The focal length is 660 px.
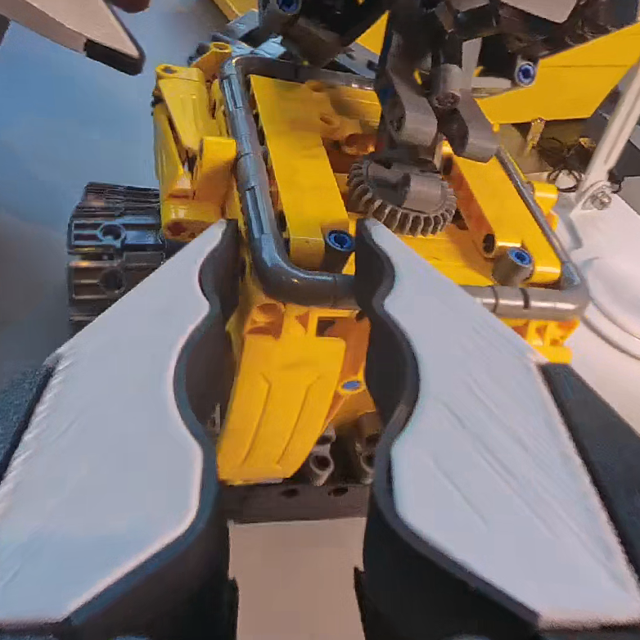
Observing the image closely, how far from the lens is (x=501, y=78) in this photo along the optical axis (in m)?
0.170

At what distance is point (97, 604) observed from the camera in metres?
0.064

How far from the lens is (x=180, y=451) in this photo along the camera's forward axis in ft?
0.263

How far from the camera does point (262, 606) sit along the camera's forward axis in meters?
0.205

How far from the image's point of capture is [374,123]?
0.181 m
